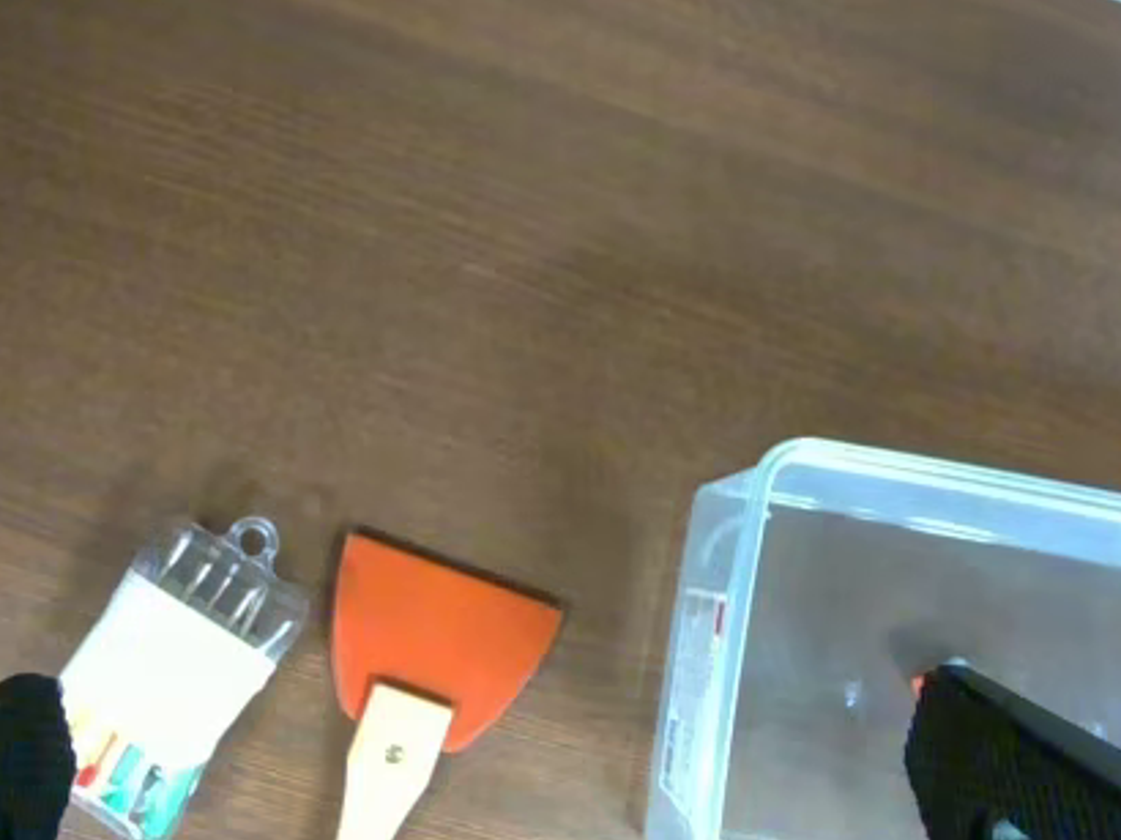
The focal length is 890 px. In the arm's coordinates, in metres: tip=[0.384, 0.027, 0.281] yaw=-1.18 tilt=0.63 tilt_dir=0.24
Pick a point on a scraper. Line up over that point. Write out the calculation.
Scraper: at (436, 647)
Where the gripper would land: (418, 594)
Gap right in the image ≈ 0.008 m
Gap up in the image ≈ -0.022 m
Image right, in the arm's axes = (cos(yaw), sin(yaw)) = (cos(-1.18), sin(-1.18)) = (0.381, -0.925)
Image up, in the arm's axes = (-sin(yaw), cos(yaw)) = (0.925, 0.381)
Move = gap right × image right + gap up × image up = 0.008 × (0.381, -0.925) + (-0.022) × (0.925, 0.381) = (-0.017, -0.016) m
Goal = tip + move = (0.384, 0.027) + (-0.017, -0.016) = (0.367, 0.011) m
Length of the move = √((-0.017)² + (-0.016)²) = 0.023 m
Lined up before the move (within 0.02 m)? 0.023 ≥ 0.02, so no
